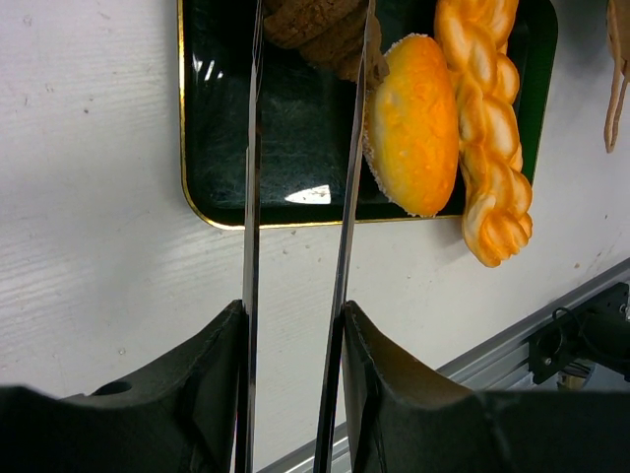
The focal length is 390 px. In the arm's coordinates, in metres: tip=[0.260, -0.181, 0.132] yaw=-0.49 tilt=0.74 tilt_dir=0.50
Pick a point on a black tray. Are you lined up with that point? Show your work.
Black tray: pixel (307, 103)
Where the gripper would land if lowered straight down: (223, 236)
Offset right in the image ≈ 0.062 m
Offset up in the image ≈ 0.086 m
Image right, in the arm's axes = (cos(yaw), sin(yaw)) = (cos(-0.49), sin(-0.49)) = (0.882, -0.471)
Image up, in the arm's axes = (-sin(yaw), cos(yaw)) = (0.471, 0.882)
Move = offset right · image right + offset up · image up = 0.062 · (0.882, -0.471) + 0.086 · (0.471, 0.882) = (0.095, 0.047) m
Target = tip + move = (0.260, -0.181) + (0.095, 0.047) = (0.355, -0.134) m
Distance to move = √(0.095² + 0.047²) = 0.106 m
Lined up (within 0.02 m)? 0.106 ≥ 0.02, so no
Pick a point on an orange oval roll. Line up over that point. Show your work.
Orange oval roll: pixel (409, 132)
Where the gripper would land if lowered straight down: (223, 236)
Offset right in the image ≈ 0.111 m
Offset up in the image ≈ 0.067 m
Image right, in the arm's axes = (cos(yaw), sin(yaw)) = (cos(-0.49), sin(-0.49)) = (0.882, -0.471)
Image up, in the arm's axes = (-sin(yaw), cos(yaw)) = (0.471, 0.882)
Move = offset right · image right + offset up · image up = 0.111 · (0.882, -0.471) + 0.067 · (0.471, 0.882) = (0.129, 0.007) m
Target = tip + move = (0.260, -0.181) + (0.129, 0.007) = (0.389, -0.174) m
Distance to move = √(0.129² + 0.007²) = 0.129 m
Lined up to begin with (within 0.02 m)? 0.129 ≥ 0.02, so no
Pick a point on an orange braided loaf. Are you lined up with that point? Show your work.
Orange braided loaf: pixel (473, 29)
Where the gripper would land if lowered straight down: (223, 236)
Offset right in the image ≈ 0.181 m
Offset up in the image ≈ 0.142 m
Image right, in the arm's axes = (cos(yaw), sin(yaw)) = (cos(-0.49), sin(-0.49)) = (0.882, -0.471)
Image up, in the arm's axes = (-sin(yaw), cos(yaw)) = (0.471, 0.882)
Move = offset right · image right + offset up · image up = 0.181 · (0.882, -0.471) + 0.142 · (0.471, 0.882) = (0.227, 0.040) m
Target = tip + move = (0.260, -0.181) + (0.227, 0.040) = (0.487, -0.141) m
Distance to move = √(0.227² + 0.040²) = 0.230 m
Lined up (within 0.02 m)? 0.230 ≥ 0.02, so no
